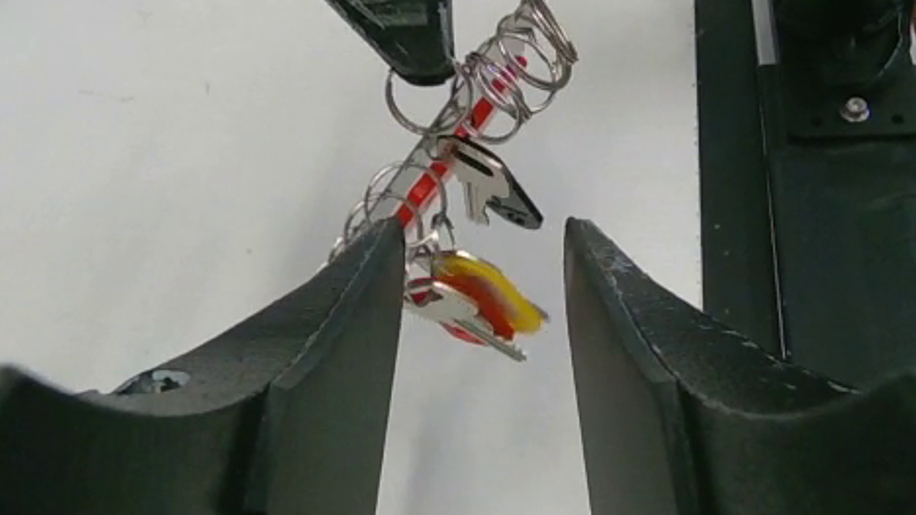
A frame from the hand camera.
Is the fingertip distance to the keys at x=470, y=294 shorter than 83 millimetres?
yes
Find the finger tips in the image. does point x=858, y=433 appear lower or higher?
lower
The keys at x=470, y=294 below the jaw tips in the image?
yes
